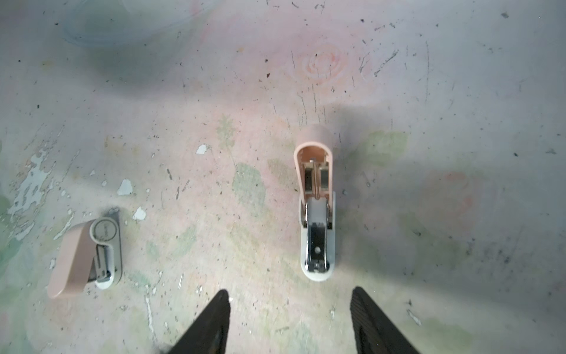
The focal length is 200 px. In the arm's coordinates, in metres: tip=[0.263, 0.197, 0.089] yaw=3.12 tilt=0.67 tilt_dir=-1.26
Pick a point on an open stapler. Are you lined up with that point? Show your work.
Open stapler: pixel (317, 233)
Where the gripper would land if it went straight down: (306, 267)
Error right in the image: about 0.009 m
Error up in the image: about 0.025 m
Image right, in the arm's axes = (cos(yaw), sin(yaw)) = (cos(3.12), sin(3.12)) = (-1.000, 0.022)
Image up, in the arm's axes = (-sin(yaw), cos(yaw)) = (-0.022, -1.000)
Move = error right * image right + error up * image up = 0.009 * (-1.000, 0.022) + 0.025 * (-0.022, -1.000) = (-0.010, -0.025) m
Target = tip + move = (0.263, 0.197) + (-0.010, -0.025) = (0.253, 0.172) m
Distance to move = sqrt((-0.010)^2 + (-0.025)^2) = 0.027 m
Lined up (within 0.02 m)? 0.027 >= 0.02, so no
